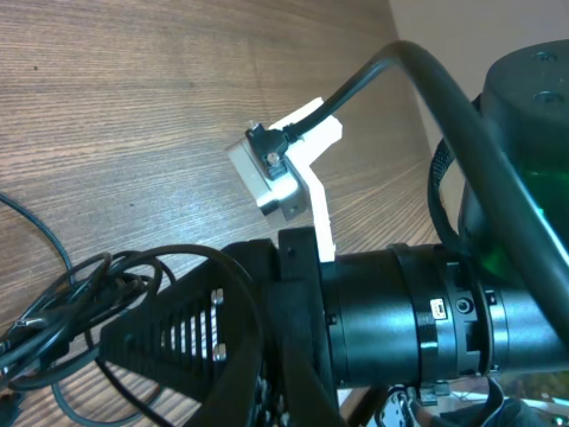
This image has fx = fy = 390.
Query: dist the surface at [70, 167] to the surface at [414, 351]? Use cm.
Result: 24 cm
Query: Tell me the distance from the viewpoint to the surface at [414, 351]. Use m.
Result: 0.13 m
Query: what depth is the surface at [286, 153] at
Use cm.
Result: 17 cm
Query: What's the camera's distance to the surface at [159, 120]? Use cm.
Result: 32 cm
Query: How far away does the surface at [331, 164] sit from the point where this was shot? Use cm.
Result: 51 cm
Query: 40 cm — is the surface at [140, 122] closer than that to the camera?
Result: yes
